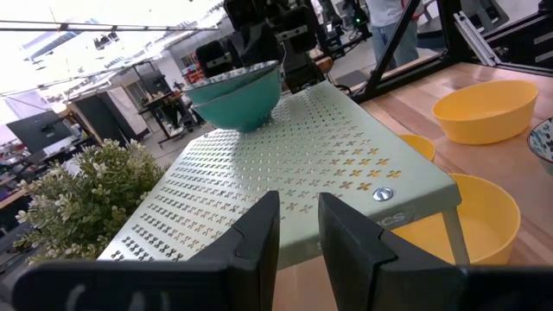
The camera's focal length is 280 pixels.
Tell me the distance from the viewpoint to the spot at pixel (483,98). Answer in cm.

about 42.6 cm

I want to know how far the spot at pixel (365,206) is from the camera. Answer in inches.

about 4.8 in

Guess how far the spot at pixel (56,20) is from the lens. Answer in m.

about 3.636 m

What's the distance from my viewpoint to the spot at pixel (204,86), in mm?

about 297 mm

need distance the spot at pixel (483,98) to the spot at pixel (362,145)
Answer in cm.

about 38.4 cm

